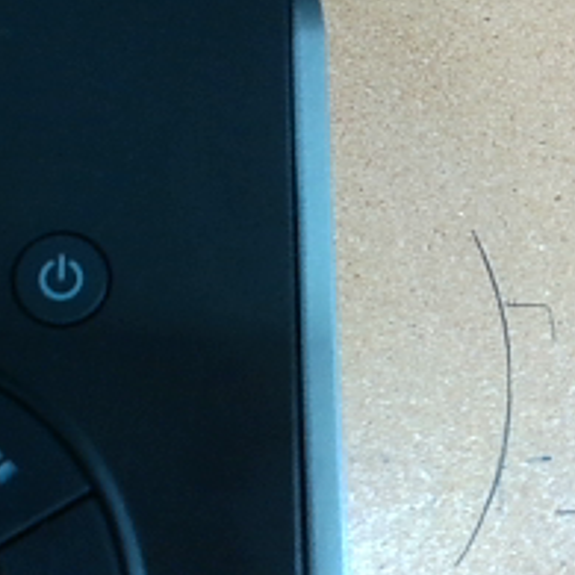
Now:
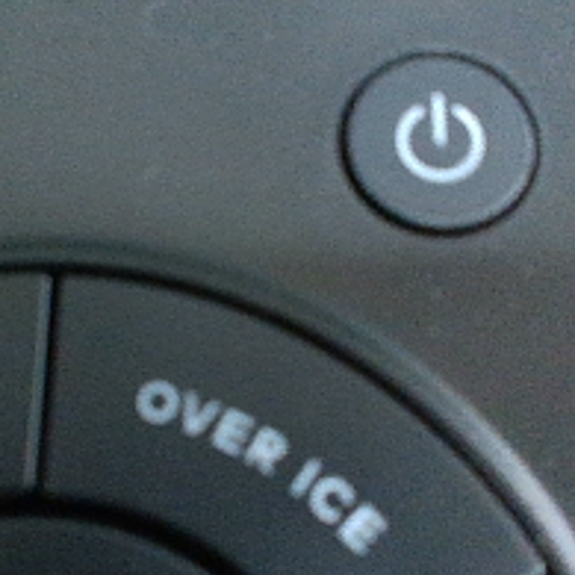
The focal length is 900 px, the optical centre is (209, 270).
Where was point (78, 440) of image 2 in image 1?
out of view
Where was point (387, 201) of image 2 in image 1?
[32, 310]
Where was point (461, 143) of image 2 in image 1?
[71, 279]
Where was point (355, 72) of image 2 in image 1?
[21, 242]
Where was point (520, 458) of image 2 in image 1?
[86, 437]
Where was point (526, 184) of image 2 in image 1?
[102, 300]
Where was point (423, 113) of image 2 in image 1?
[53, 264]
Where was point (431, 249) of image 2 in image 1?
[53, 334]
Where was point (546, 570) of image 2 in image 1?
[90, 489]
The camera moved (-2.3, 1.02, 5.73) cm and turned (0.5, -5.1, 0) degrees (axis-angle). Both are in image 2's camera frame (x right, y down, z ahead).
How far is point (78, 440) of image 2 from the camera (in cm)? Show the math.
Same point in image 1: out of view, so can't triangulate
Depth by eye ≈ 5.2 cm
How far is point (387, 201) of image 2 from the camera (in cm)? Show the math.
Same point in image 1: (32, 310)
Lens distortion: small
Corrected for the turn = (32, 310) rotated by (-0.5, 5.1, 0) degrees = (114, 317)
Shift in x = 114 − 387 = -273 px
Pixels from centre = 114 − 209 = -95 px
Depth = (focal length × move right − pixels from centre × move ahead) / shift = (900 × (-2.3) − (-95) × 5.73) / (-273) = (-2070 − (-544.35)) / (-273) = -1525.65 / (-273) = 5.6 cm
